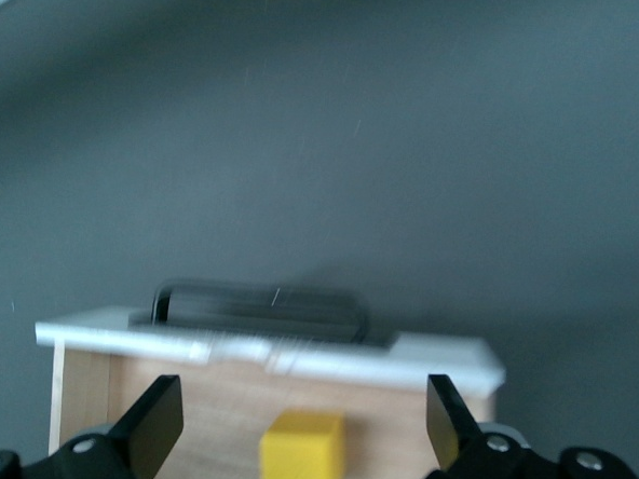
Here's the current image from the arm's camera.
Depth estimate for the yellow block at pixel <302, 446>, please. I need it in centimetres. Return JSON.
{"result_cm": 28.2}
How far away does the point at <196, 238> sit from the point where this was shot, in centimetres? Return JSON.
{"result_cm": 45.6}
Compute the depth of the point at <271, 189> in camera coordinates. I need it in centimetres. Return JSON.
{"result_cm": 43.6}
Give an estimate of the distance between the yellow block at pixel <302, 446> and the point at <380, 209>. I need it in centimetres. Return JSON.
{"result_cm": 22.9}
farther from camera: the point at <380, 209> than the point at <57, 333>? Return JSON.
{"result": true}
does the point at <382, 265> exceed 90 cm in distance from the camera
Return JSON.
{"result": false}
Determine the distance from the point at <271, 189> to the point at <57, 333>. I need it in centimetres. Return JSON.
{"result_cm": 22.8}
